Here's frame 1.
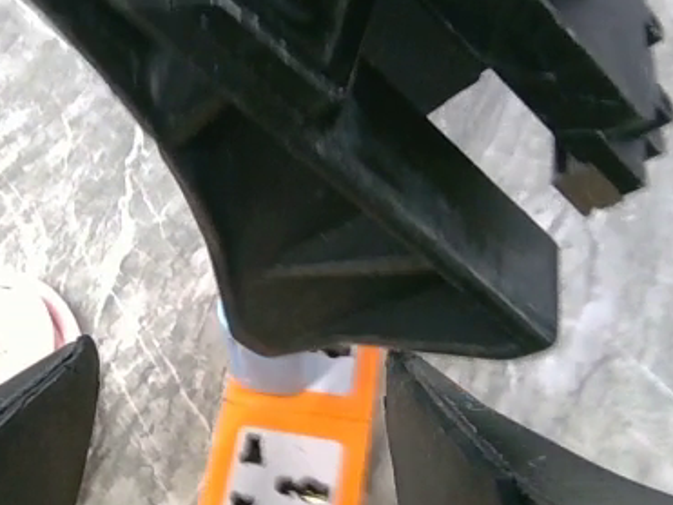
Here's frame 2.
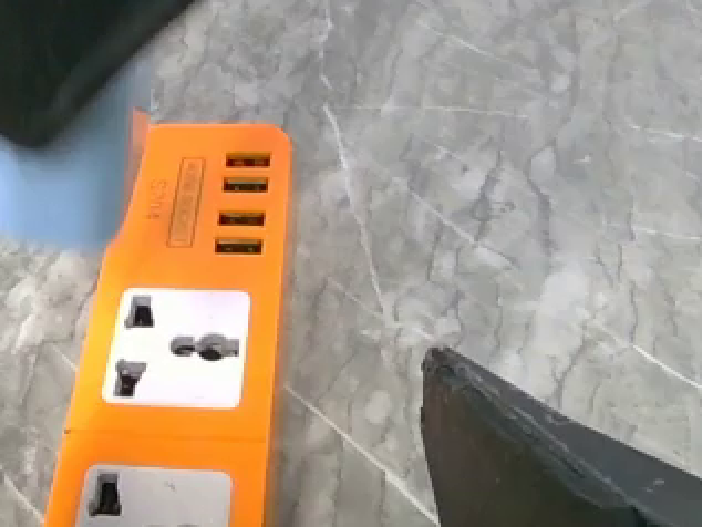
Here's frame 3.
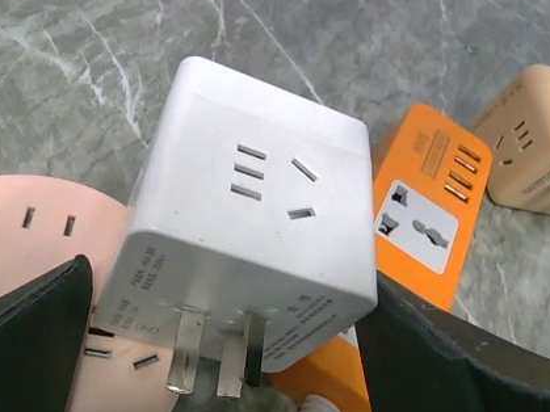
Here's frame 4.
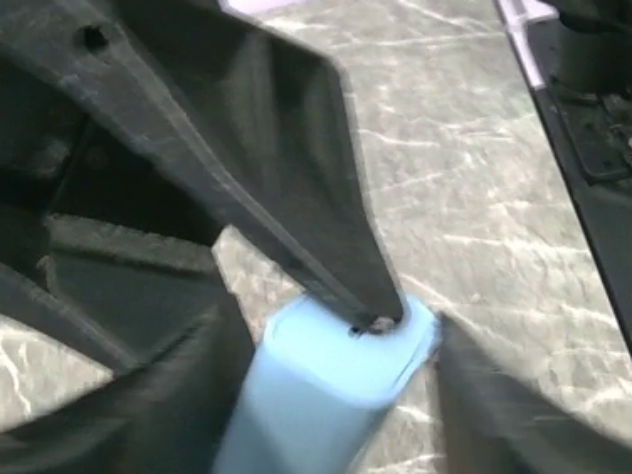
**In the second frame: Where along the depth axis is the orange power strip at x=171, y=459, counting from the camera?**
The depth is 19.4 cm.

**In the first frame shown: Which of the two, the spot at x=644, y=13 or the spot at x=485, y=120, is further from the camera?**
The spot at x=485, y=120 is more distant.

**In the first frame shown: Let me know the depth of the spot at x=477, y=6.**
Its depth is about 8.5 cm.

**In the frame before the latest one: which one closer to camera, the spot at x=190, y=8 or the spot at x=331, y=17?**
That would be the spot at x=190, y=8.

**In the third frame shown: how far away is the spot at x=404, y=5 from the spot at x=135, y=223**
About 33.6 cm.

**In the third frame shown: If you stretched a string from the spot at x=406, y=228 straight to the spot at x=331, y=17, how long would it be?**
About 17.9 cm, straight-line.

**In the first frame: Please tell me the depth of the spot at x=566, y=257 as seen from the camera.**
30.5 cm from the camera.

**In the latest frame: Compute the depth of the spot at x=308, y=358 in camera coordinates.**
The depth is 11.7 cm.

